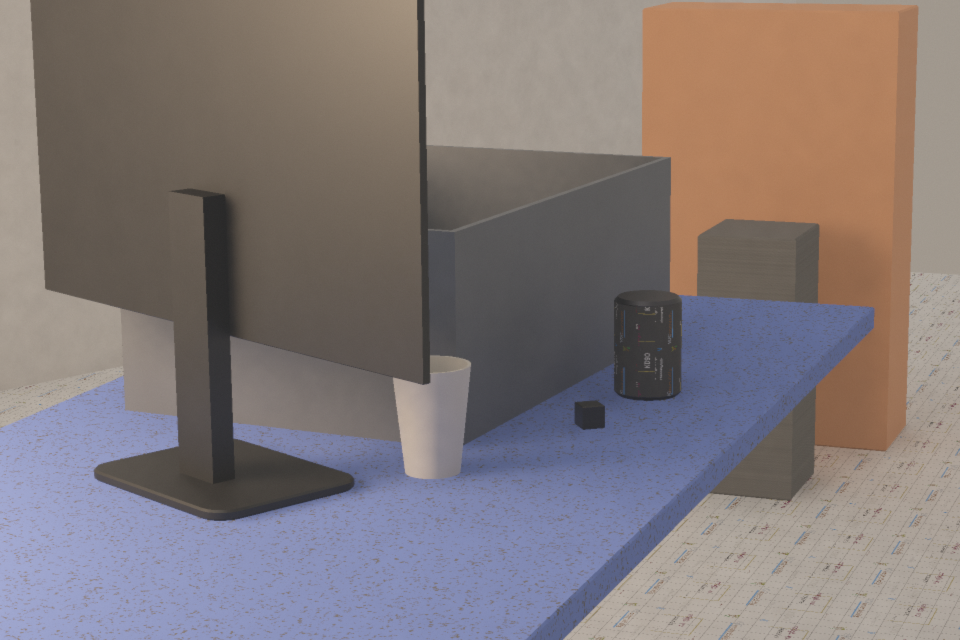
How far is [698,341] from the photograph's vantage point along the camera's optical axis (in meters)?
2.659

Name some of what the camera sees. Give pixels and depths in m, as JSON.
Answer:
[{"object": "can", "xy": [647, 345], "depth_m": 2.351}, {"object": "cup", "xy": [434, 419], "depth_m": 2.055}]

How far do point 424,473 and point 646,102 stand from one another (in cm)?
277.3

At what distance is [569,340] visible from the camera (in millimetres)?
2421

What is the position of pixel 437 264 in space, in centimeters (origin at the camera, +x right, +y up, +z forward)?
(-4.2, 5.5, 215.2)

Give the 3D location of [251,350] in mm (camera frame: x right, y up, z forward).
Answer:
(-238, -32, 2266)

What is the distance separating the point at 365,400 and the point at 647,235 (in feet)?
1.774

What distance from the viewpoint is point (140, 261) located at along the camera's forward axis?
211.5 centimetres

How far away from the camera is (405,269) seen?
1817 mm

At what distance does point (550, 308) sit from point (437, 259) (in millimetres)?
250

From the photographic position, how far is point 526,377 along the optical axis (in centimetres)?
232.2

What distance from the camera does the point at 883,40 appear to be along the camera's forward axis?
4.531 m

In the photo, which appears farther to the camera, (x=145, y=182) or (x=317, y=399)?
(x=317, y=399)

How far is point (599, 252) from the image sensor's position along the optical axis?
2.481m

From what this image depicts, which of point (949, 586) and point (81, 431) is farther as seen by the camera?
point (949, 586)

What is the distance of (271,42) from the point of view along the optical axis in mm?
1908

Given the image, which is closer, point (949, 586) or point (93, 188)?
point (93, 188)

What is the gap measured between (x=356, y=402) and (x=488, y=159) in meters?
0.630
